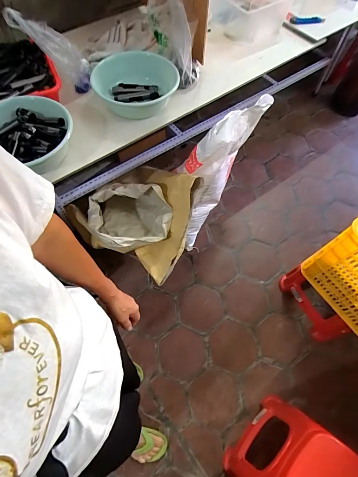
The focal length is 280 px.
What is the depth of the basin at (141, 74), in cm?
106.9
